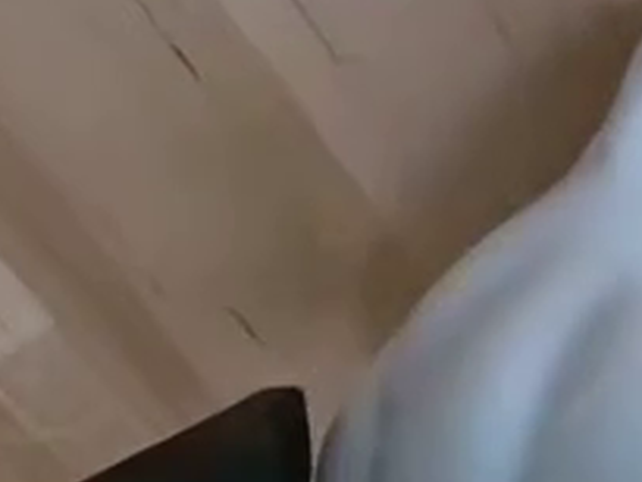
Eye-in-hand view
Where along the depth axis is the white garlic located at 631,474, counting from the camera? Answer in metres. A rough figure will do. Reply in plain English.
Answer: About 0.10 metres.
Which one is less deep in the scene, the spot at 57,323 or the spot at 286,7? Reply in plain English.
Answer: The spot at 286,7 is the nearer one.
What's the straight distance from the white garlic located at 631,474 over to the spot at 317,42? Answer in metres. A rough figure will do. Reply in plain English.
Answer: approx 0.06 metres
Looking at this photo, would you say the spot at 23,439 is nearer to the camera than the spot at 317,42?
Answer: No.
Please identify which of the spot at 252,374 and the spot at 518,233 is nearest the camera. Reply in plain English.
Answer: It's the spot at 518,233.
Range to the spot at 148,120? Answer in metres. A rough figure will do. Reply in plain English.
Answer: 0.13 metres, roughly.
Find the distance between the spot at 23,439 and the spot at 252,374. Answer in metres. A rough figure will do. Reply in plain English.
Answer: About 0.03 metres apart.
